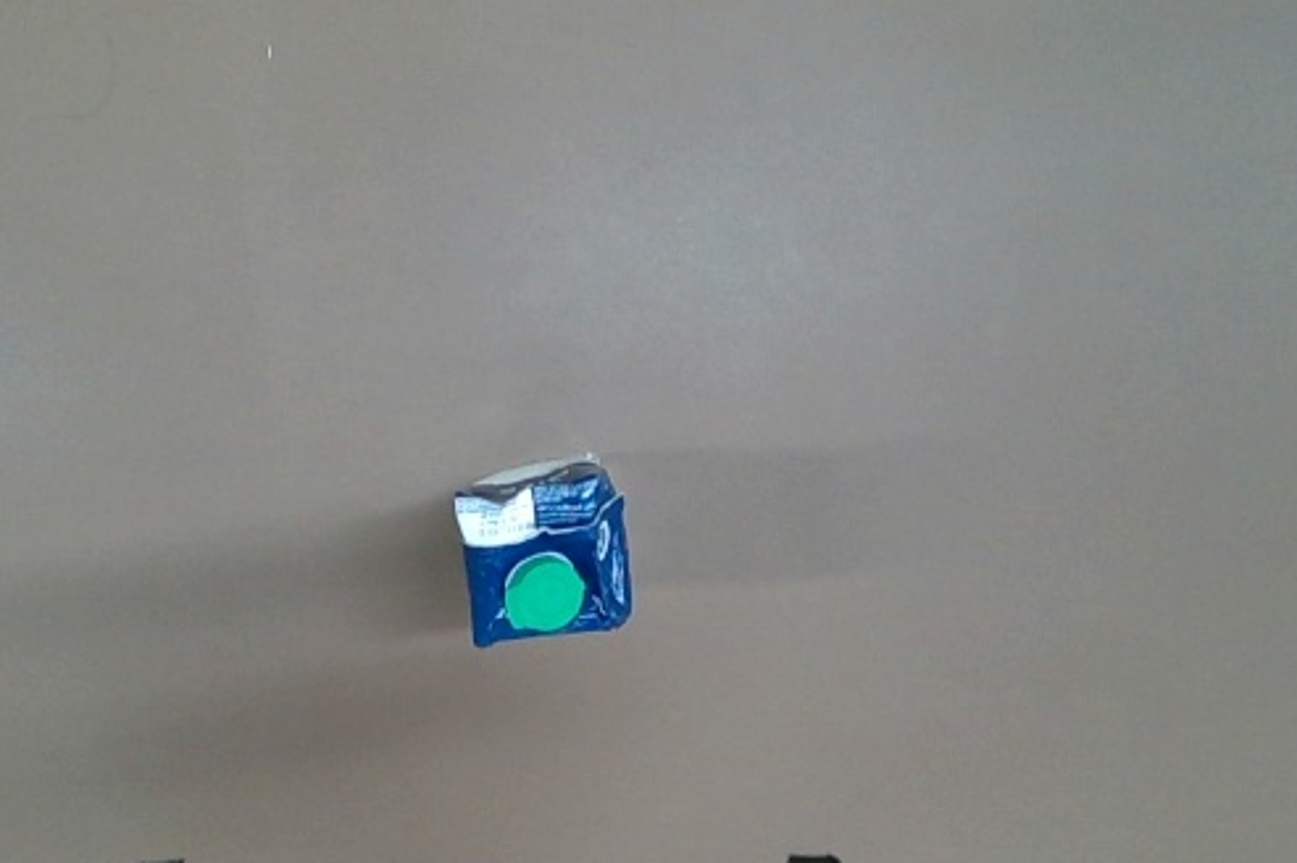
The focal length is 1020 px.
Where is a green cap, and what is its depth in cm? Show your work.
Pixel: (543, 585)
Opposite edges: (506, 591), (585, 591)
Size in pixels = 585 - 506 = 79 px
Actual size ≈ 3.3 cm
Depth = focal length × actual size / size in pixels = 1020 × 3.3 / 79 = 42.6 cm
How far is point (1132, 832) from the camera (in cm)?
65.2
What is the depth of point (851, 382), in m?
0.615
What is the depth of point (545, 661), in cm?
63.7
